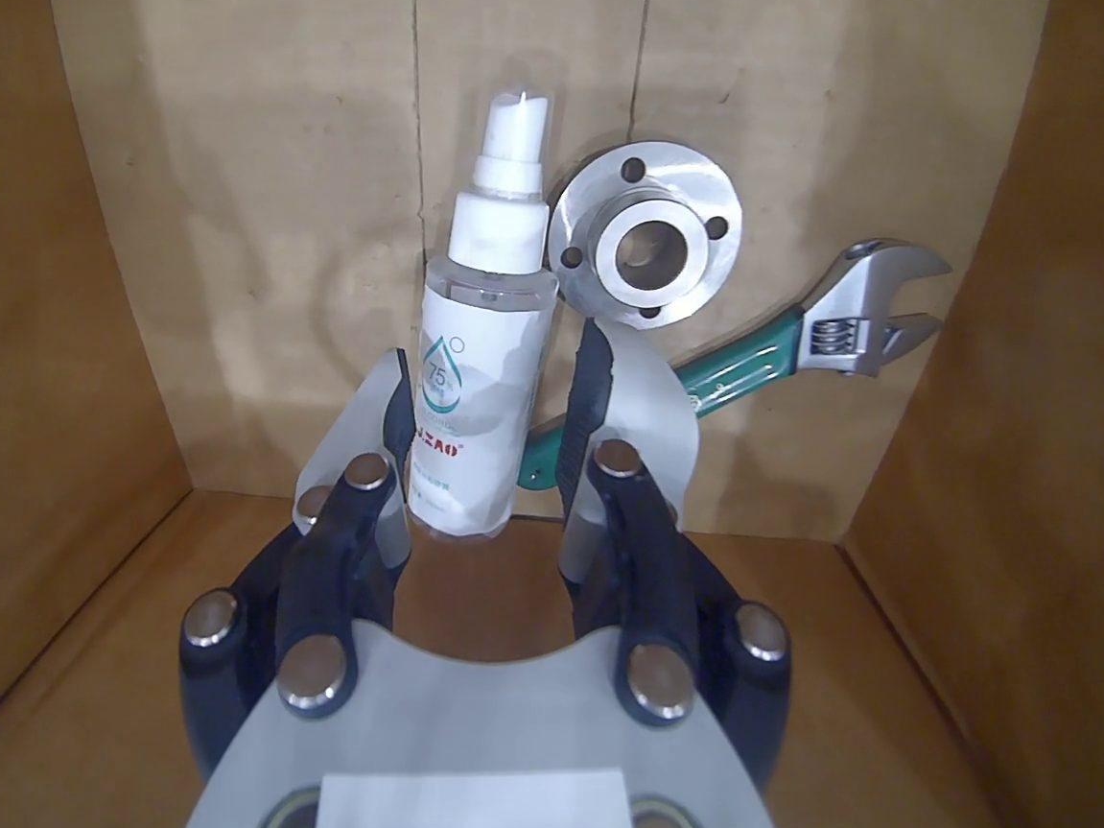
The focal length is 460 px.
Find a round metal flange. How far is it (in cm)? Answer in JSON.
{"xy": [618, 224], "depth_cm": 12.9}
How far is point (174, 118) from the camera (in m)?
0.14
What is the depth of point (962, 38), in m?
0.11
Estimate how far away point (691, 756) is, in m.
0.05
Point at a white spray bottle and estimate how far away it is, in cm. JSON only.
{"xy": [490, 297], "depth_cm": 12.5}
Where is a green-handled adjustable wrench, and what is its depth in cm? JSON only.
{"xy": [844, 329], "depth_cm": 14.2}
